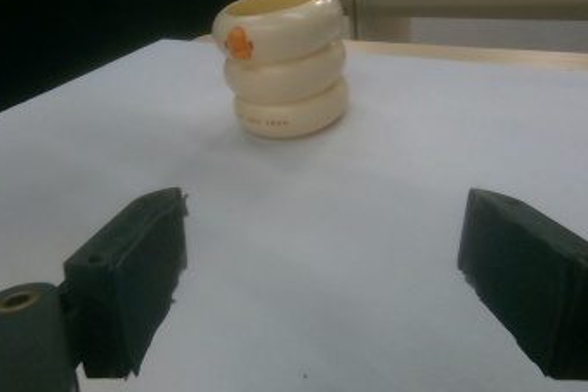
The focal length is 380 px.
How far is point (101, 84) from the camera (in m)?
0.495
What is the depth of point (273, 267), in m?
0.213
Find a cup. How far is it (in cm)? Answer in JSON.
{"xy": [274, 28], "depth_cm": 26.0}
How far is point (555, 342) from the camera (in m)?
0.068
